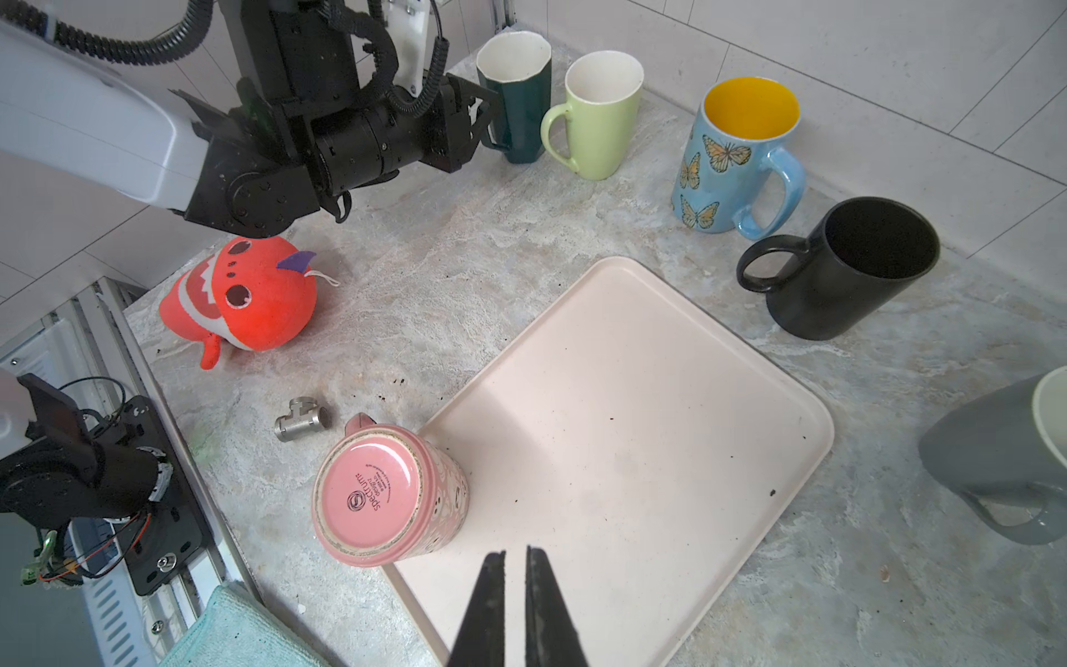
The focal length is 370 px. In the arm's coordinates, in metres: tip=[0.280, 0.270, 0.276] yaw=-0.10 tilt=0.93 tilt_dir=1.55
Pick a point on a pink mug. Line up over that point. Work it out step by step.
Pink mug: pixel (381, 496)
Spot straight below the gripper: (545, 563)
Gap right in the picture ≈ -0.103 m
Gap up in the picture ≈ 0.040 m
Picture right, in the arm's axes = (cos(yaw), sin(yaw)) = (cos(-0.10), sin(-0.10)) = (0.995, -0.100)
Picture up, in the arm's axes = (-sin(yaw), cos(yaw)) = (0.100, 0.995)
Move = gap right × picture right + gap up × picture up = -0.103 × (0.995, -0.100) + 0.040 × (0.100, 0.995) = (-0.098, 0.050) m
New position = tip + move = (0.280, 0.270) + (-0.098, 0.050) = (0.182, 0.320) m
Length of the move = √((-0.098)² + 0.050²) = 0.110 m
Lined up before moving (within 0.02 m)? 0.110 ≥ 0.02, so no
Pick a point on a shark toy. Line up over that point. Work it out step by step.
Shark toy: pixel (248, 295)
Spot straight below the gripper: (545, 563)
Gap right in the picture ≈ -0.279 m
Gap up in the picture ≈ 0.225 m
Picture right, in the arm's axes = (cos(yaw), sin(yaw)) = (cos(-0.10), sin(-0.10)) = (0.995, -0.100)
Picture up, in the arm's axes = (-sin(yaw), cos(yaw)) = (0.100, 0.995)
Move = gap right × picture right + gap up × picture up = -0.279 × (0.995, -0.100) + 0.225 × (0.100, 0.995) = (-0.255, 0.252) m
New position = tip + move = (0.280, 0.270) + (-0.255, 0.252) = (0.025, 0.522) m
Length of the move = √((-0.255)² + 0.252²) = 0.359 m
Lined up before moving (within 0.02 m)? 0.359 ≥ 0.02, so no
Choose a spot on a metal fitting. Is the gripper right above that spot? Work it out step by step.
Metal fitting: pixel (300, 418)
Spot straight below the gripper: (545, 563)
Gap right in the picture ≈ -0.240 m
Gap up in the picture ≈ 0.126 m
Picture right, in the arm's axes = (cos(yaw), sin(yaw)) = (cos(-0.10), sin(-0.10)) = (0.995, -0.100)
Picture up, in the arm's axes = (-sin(yaw), cos(yaw)) = (0.100, 0.995)
Move = gap right × picture right + gap up × picture up = -0.240 × (0.995, -0.100) + 0.126 × (0.100, 0.995) = (-0.226, 0.149) m
New position = tip + move = (0.280, 0.270) + (-0.226, 0.149) = (0.054, 0.419) m
Length of the move = √((-0.226)² + 0.149²) = 0.271 m
Lined up (within 0.02 m)? 0.271 ≥ 0.02, so no
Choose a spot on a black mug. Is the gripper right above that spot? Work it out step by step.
Black mug: pixel (837, 282)
Spot straight below the gripper: (545, 563)
Gap right in the picture ≈ 0.253 m
Gap up in the picture ≈ 0.191 m
Picture right, in the arm's axes = (cos(yaw), sin(yaw)) = (cos(-0.10), sin(-0.10)) = (0.995, -0.100)
Picture up, in the arm's axes = (-sin(yaw), cos(yaw)) = (0.100, 0.995)
Move = gap right × picture right + gap up × picture up = 0.253 × (0.995, -0.100) + 0.191 × (0.100, 0.995) = (0.271, 0.165) m
New position = tip + move = (0.280, 0.270) + (0.271, 0.165) = (0.551, 0.435) m
Length of the move = √(0.271² + 0.165²) = 0.317 m
Lined up (within 0.02 m)? 0.317 ≥ 0.02, so no
